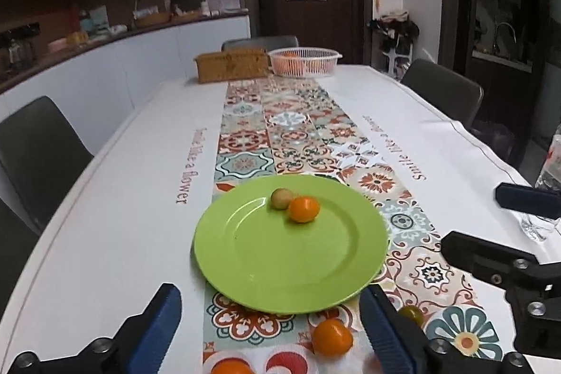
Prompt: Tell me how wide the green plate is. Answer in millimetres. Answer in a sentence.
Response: It's about 210 mm across.

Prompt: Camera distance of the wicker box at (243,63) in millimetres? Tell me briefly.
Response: About 903 mm.

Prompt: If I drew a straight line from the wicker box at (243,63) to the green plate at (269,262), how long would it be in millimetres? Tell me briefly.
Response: About 823 mm apart.

